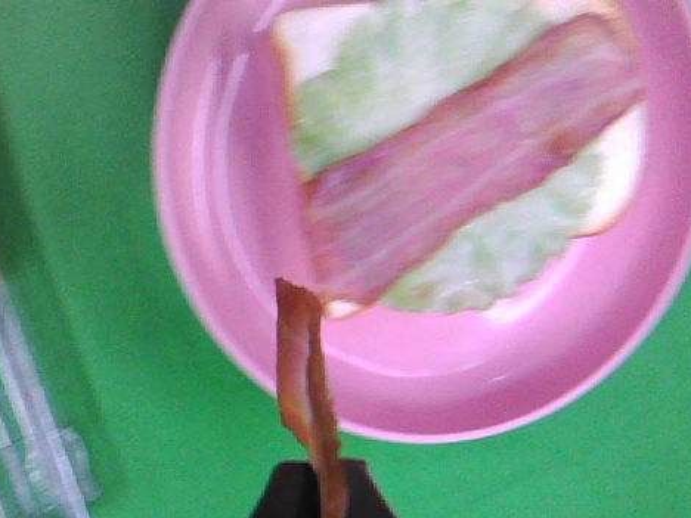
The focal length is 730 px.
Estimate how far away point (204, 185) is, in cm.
26.6
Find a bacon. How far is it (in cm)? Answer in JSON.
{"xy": [381, 210], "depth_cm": 26.0}
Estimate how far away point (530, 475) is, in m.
0.318
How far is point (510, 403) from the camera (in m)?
0.285
